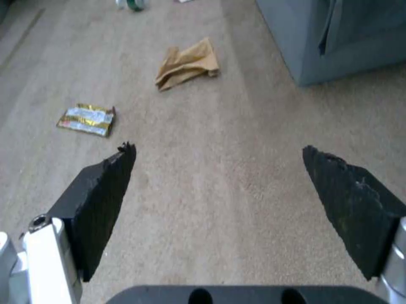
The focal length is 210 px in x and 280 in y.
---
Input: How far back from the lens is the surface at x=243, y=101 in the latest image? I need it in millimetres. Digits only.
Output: 519
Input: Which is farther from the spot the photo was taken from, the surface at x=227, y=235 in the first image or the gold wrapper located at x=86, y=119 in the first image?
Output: gold wrapper located at x=86, y=119 in the first image
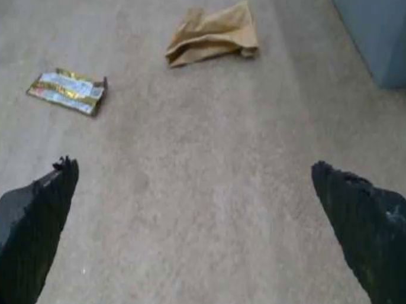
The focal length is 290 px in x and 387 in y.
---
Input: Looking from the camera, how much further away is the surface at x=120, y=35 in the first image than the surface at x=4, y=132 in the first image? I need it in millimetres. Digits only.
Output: 182
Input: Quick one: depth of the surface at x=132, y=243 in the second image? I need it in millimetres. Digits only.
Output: 384
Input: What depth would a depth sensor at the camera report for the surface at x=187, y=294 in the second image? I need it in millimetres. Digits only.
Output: 342
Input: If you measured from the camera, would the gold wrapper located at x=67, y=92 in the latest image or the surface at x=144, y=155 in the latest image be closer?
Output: surface at x=144, y=155 in the latest image
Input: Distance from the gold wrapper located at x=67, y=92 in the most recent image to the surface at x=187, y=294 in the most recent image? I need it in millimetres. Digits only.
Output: 424
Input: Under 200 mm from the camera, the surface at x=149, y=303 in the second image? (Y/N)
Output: N
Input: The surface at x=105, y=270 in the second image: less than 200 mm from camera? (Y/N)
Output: N
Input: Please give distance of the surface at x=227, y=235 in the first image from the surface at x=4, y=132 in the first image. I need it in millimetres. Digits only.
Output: 748
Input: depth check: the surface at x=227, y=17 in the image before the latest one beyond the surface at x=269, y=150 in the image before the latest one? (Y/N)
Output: Y
